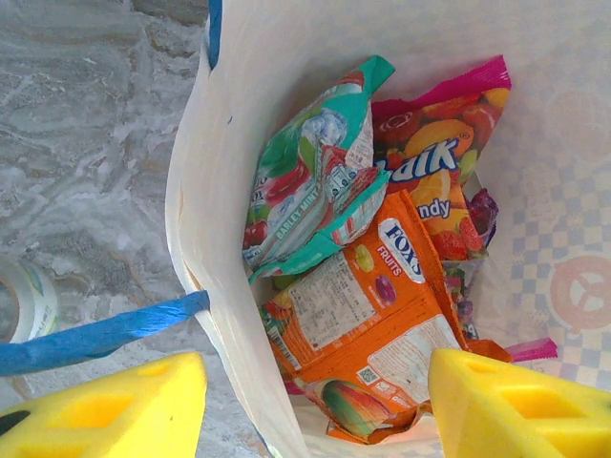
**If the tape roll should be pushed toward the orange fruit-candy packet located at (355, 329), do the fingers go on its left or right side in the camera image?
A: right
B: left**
B

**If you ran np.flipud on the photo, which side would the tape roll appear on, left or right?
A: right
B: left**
B

